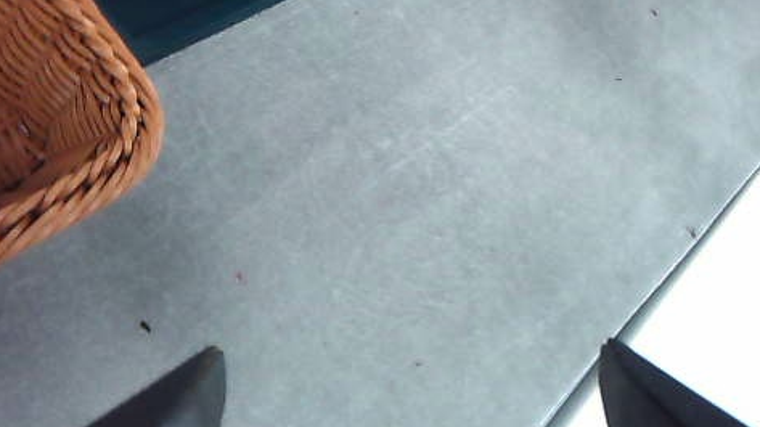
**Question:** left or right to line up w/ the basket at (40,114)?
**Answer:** left

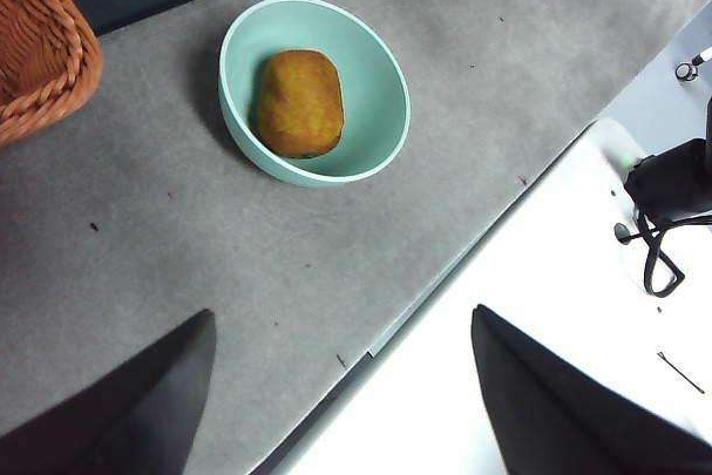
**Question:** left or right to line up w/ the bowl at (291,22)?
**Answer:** left

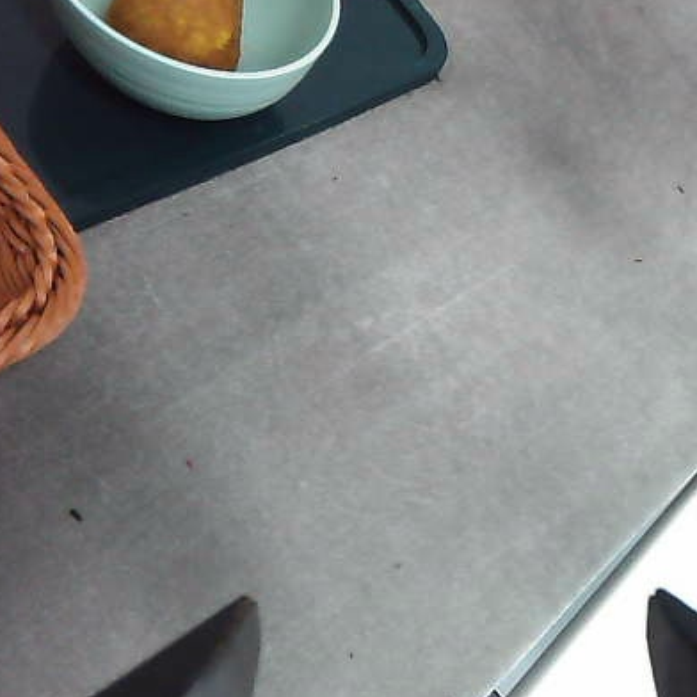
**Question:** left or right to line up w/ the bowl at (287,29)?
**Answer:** left

